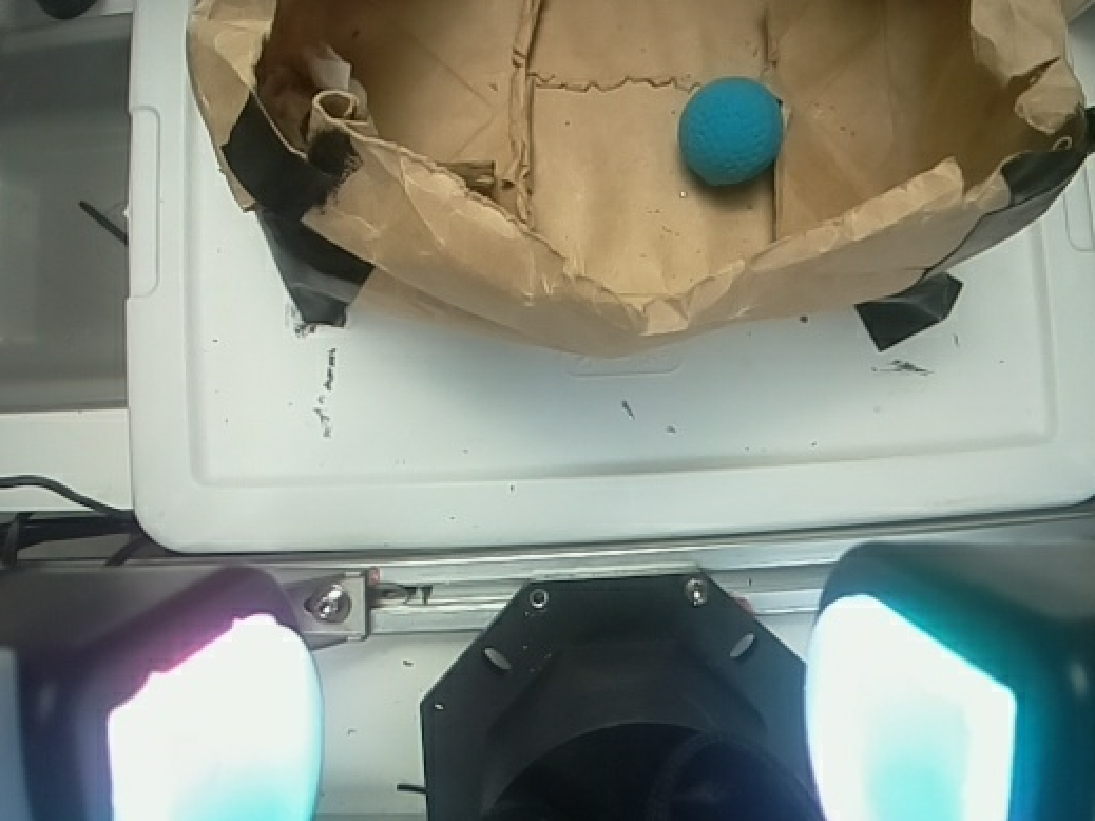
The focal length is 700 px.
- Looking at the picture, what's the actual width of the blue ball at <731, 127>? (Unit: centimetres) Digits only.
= 3.9
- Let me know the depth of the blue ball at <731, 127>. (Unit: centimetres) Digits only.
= 25.9
